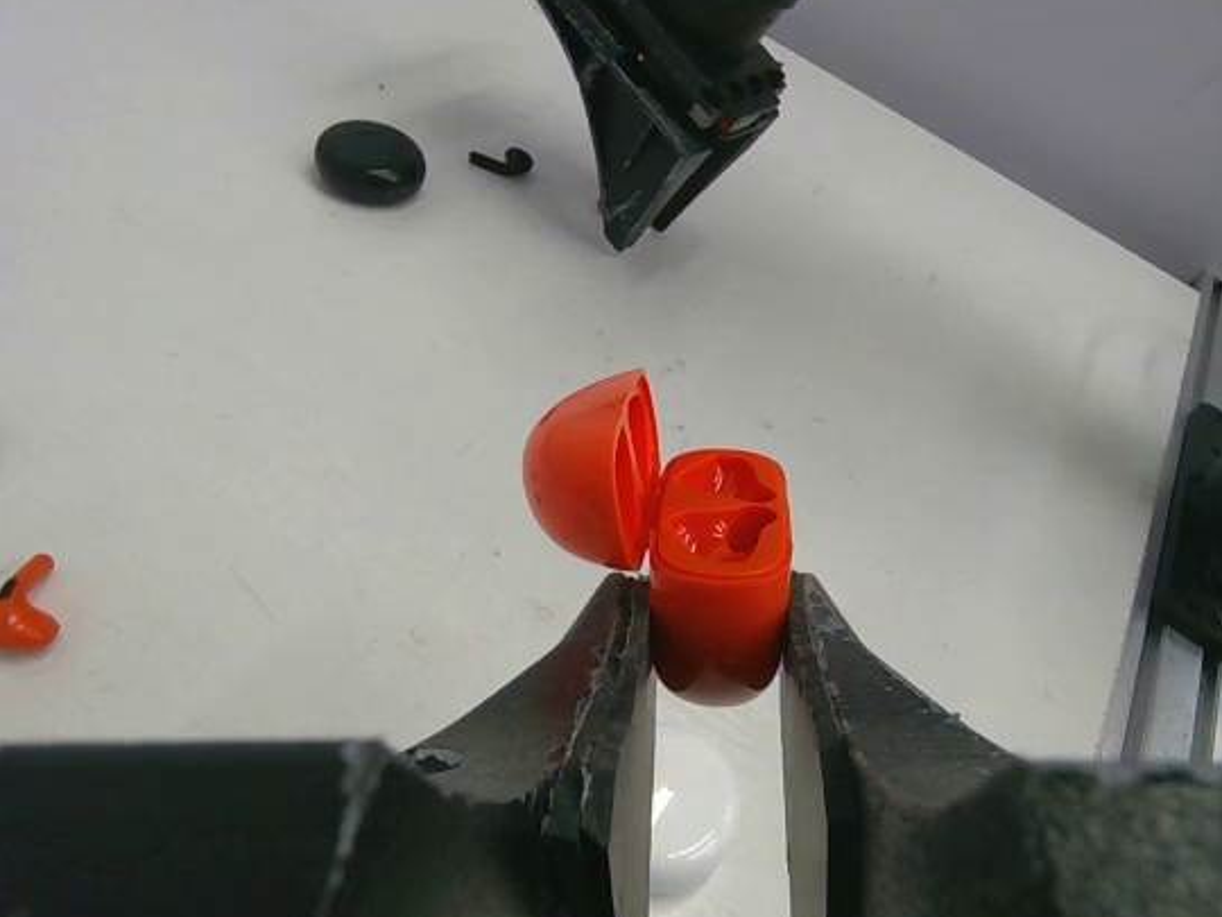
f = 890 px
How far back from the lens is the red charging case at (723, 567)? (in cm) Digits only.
12.1
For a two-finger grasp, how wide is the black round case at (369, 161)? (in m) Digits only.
0.048
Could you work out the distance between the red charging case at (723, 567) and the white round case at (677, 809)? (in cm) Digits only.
16.4
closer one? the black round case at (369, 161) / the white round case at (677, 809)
white round case
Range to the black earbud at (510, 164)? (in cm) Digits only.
46.3
